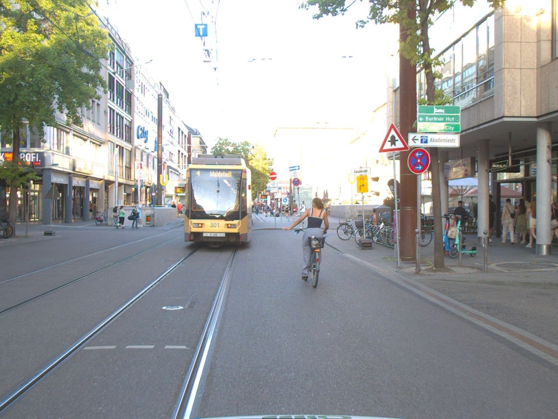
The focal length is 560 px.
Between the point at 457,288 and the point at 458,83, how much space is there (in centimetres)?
1217

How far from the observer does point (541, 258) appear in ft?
52.2

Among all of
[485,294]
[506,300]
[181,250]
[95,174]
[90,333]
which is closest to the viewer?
[90,333]

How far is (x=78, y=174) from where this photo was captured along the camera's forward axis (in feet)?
157

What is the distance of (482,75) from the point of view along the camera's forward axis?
18548 millimetres

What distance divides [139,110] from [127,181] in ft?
32.2

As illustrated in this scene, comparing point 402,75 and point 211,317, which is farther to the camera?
point 402,75

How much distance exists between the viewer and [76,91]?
2344cm

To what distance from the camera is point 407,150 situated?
47.6ft

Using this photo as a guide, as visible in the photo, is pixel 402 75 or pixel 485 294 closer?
pixel 485 294

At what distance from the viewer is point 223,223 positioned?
19430mm

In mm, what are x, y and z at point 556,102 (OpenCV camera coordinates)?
(7643, -2824, 15553)

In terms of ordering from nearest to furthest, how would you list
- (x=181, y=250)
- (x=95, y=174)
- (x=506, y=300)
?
(x=506, y=300) < (x=181, y=250) < (x=95, y=174)

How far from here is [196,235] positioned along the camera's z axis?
66.6 feet

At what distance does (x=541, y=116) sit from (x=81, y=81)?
19.1 meters

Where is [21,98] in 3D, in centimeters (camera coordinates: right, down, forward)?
(-1010, -414, 2202)

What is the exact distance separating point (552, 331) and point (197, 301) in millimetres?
5288

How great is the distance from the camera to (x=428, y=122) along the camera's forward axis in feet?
50.9

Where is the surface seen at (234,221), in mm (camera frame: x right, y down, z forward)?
(-1546, 396, 19612)

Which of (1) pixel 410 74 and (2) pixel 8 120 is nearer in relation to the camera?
(1) pixel 410 74

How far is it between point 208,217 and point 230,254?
1717mm

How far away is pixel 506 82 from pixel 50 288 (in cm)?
1338

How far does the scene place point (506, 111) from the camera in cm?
1648
